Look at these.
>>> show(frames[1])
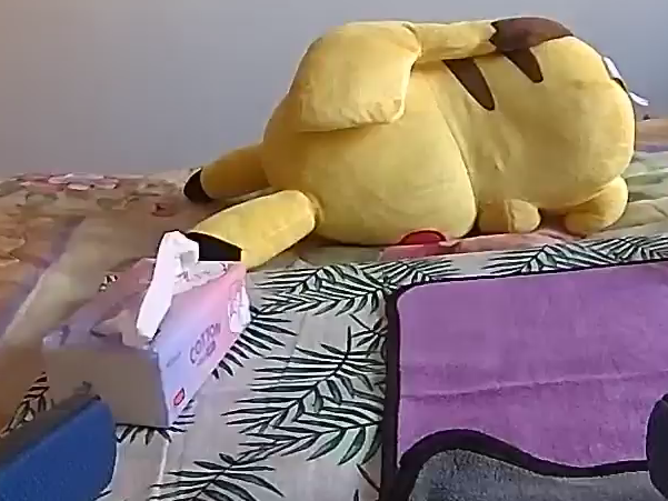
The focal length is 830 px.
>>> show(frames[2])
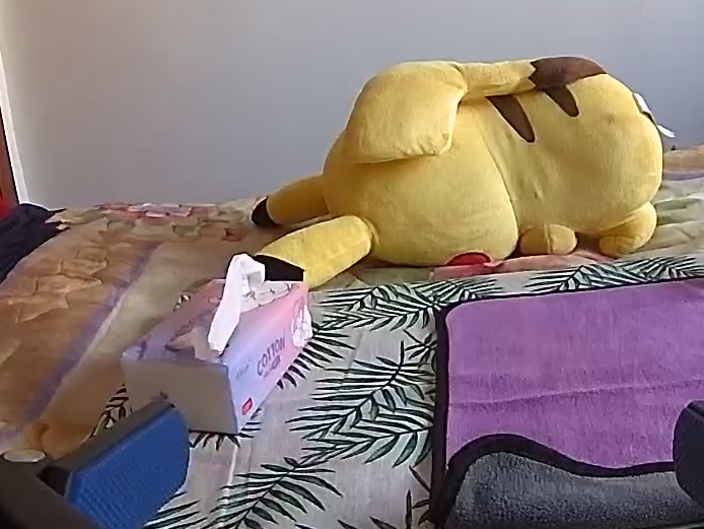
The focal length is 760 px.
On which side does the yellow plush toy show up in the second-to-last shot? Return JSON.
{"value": "right"}
